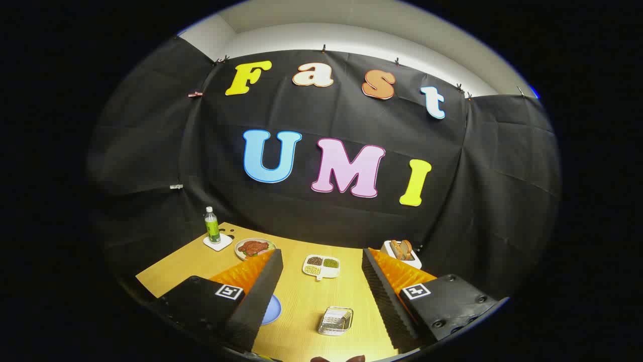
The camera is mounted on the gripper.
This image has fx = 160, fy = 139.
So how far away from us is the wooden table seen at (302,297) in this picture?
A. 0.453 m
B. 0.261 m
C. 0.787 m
A.
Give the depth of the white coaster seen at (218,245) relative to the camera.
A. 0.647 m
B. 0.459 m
A.
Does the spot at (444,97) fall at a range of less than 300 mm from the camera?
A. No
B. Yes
A.
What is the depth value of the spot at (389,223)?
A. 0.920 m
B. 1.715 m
A.
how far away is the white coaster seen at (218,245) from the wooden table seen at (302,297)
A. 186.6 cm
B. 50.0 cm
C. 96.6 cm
B.
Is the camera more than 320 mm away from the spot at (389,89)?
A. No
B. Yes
B.
